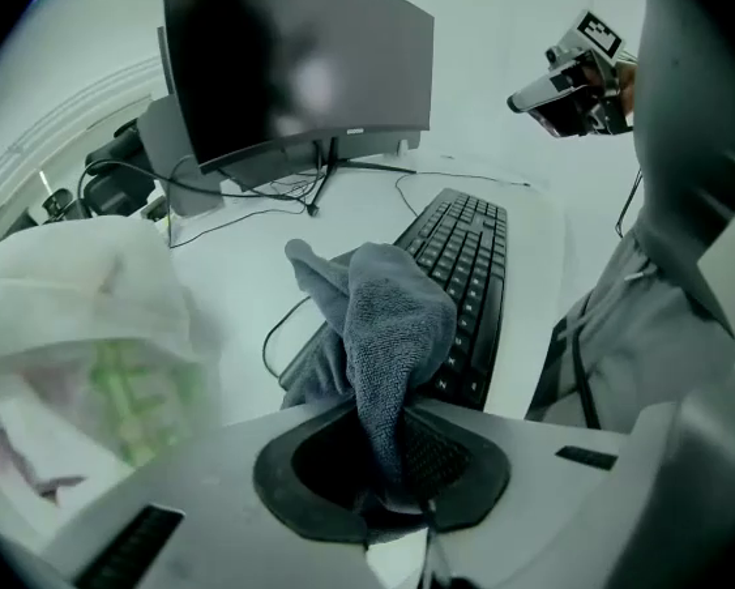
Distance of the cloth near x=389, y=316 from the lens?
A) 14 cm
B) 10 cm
B

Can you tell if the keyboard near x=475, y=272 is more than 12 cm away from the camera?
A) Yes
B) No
A

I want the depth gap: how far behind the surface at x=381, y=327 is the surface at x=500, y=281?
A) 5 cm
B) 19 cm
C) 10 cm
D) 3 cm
C

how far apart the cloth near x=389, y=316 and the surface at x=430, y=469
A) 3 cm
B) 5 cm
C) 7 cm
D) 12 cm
C

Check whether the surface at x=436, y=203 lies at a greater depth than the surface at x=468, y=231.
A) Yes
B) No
A

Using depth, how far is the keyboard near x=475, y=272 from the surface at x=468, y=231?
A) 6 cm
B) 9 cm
B

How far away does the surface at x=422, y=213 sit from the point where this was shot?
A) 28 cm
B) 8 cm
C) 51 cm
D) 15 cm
A

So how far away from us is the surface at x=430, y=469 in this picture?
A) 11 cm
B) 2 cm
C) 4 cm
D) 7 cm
D

